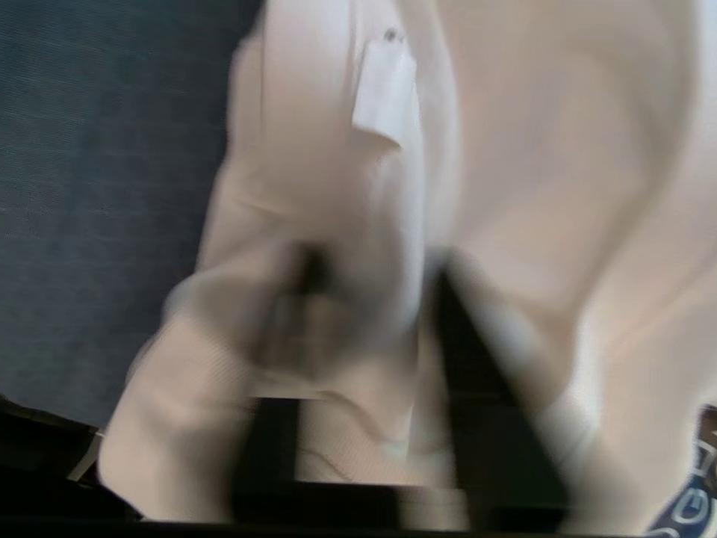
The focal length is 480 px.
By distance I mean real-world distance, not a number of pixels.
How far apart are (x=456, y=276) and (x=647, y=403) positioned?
63 millimetres

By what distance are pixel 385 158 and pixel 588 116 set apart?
48 millimetres

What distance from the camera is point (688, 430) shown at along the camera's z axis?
4.99 inches

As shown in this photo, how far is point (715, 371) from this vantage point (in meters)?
0.122

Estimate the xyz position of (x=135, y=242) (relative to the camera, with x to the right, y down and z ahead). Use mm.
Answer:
(-53, -6, 110)

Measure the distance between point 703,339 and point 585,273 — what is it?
0.112ft

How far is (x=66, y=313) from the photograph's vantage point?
0.114 m

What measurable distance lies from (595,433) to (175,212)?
120 millimetres

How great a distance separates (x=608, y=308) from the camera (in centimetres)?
12.0

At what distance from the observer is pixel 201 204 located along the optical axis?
11.0 cm

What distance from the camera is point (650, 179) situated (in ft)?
0.362

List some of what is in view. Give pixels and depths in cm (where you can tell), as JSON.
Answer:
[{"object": "small white label", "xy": [382, 93]}, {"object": "white cloth", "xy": [521, 149], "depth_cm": 11.4}]

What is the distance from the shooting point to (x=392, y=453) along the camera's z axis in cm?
12.0

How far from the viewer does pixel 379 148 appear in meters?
0.104

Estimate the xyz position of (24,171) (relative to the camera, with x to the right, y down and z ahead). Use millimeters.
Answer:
(-73, -21, 98)
